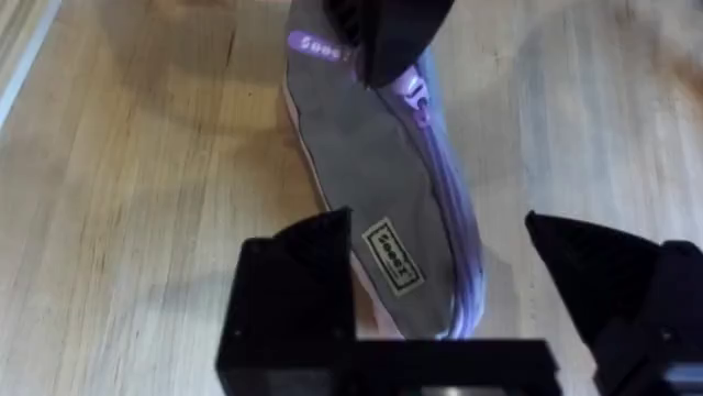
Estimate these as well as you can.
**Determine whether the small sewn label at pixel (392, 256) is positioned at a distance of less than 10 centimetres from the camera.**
no

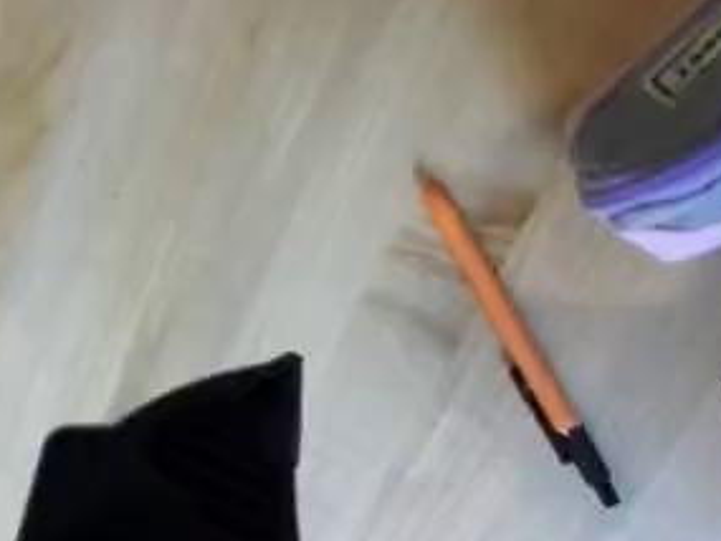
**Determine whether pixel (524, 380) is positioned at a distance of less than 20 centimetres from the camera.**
no

